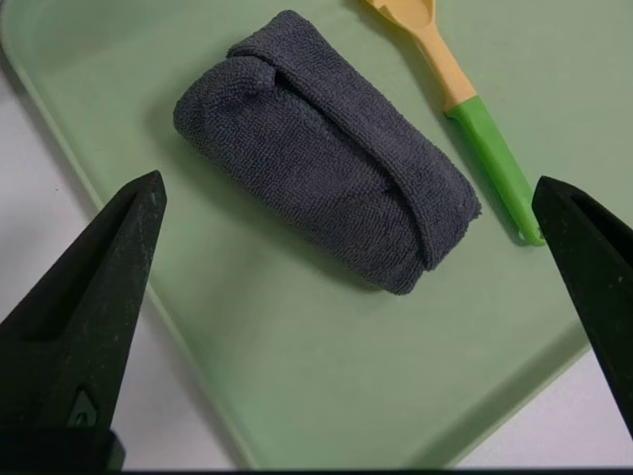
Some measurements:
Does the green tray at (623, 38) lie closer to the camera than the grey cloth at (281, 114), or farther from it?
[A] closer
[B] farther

B

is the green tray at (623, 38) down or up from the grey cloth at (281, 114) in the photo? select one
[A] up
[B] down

A

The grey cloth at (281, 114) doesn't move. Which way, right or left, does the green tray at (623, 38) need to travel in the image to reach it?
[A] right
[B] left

B

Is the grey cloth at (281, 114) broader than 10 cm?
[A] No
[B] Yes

A

